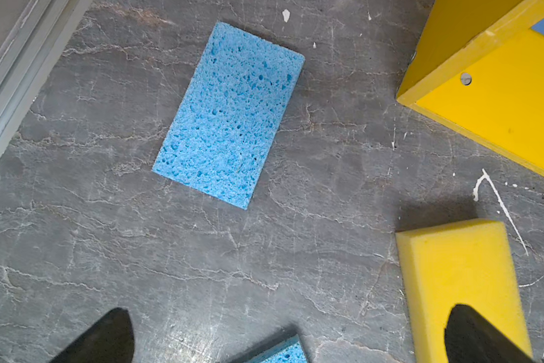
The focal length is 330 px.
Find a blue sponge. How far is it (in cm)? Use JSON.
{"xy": [220, 135], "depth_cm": 25.0}
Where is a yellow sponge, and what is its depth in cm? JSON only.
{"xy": [455, 257], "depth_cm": 22.9}
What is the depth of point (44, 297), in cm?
24.0
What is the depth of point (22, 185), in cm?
25.1
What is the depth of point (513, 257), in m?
0.261
